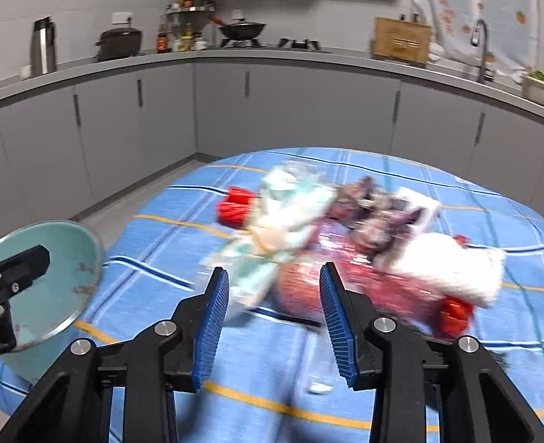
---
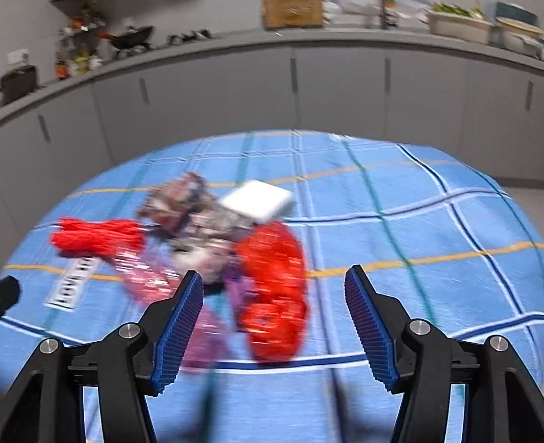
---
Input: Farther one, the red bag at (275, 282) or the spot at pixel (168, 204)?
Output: The spot at pixel (168, 204).
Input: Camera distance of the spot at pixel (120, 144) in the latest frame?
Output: 163.0 cm.
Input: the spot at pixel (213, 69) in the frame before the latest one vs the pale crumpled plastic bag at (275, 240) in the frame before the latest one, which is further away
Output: The spot at pixel (213, 69) in the frame before the latest one.
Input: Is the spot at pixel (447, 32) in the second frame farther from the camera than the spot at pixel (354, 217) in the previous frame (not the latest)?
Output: Yes.
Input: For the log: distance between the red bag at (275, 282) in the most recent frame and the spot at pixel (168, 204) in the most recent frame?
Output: 15.3 cm.
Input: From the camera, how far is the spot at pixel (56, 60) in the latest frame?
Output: 148.7 cm.
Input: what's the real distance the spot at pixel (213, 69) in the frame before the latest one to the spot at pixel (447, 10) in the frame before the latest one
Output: 157.2 cm.
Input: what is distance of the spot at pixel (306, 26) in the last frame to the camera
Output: 141.9 cm.
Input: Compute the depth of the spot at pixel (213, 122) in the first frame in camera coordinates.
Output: 175.5 cm.
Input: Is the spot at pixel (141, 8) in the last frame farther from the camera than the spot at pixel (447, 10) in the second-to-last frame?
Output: Yes.
